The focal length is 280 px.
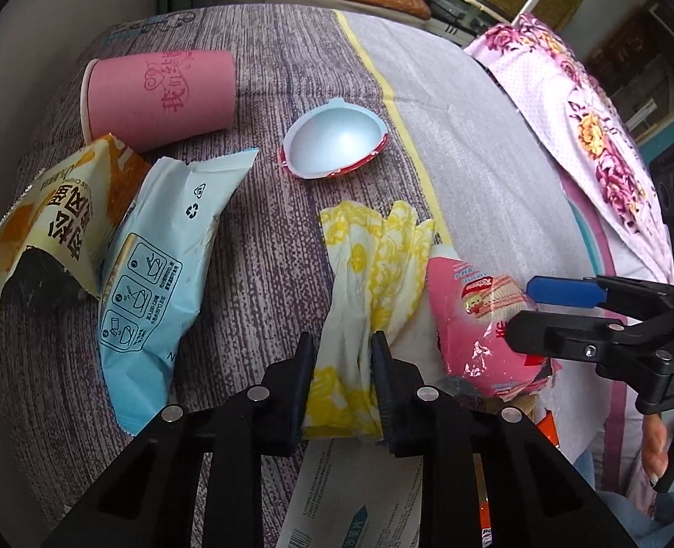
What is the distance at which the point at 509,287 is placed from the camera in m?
0.116

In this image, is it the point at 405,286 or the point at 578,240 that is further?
the point at 578,240

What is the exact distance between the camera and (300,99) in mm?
183

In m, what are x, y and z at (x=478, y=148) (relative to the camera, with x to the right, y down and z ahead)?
(0.136, -0.121, 0.228)

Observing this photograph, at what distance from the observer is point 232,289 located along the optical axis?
13.3 centimetres

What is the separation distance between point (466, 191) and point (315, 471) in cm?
21.7

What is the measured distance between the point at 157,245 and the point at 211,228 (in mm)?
24

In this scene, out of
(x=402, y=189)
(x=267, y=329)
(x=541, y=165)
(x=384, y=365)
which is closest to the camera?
(x=384, y=365)

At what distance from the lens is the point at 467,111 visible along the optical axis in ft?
0.813

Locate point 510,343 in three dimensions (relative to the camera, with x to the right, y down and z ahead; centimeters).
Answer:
(7.5, 3.0, 10.3)

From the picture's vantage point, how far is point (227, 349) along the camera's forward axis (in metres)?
0.124

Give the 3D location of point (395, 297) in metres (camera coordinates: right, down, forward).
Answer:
(0.028, 0.011, 0.134)

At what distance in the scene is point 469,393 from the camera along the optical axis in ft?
0.423

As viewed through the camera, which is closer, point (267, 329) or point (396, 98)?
point (267, 329)

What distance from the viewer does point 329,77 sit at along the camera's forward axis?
19.5 centimetres

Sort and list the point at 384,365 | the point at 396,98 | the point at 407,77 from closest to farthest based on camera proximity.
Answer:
the point at 384,365 → the point at 396,98 → the point at 407,77

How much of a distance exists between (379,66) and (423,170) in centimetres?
14.1

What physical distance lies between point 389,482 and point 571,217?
0.355 meters

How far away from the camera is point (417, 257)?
0.472 feet

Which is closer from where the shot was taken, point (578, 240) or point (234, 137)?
point (234, 137)

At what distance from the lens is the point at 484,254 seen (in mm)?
187

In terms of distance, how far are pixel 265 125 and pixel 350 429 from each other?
0.182 m

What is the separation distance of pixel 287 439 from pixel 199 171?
0.385 ft
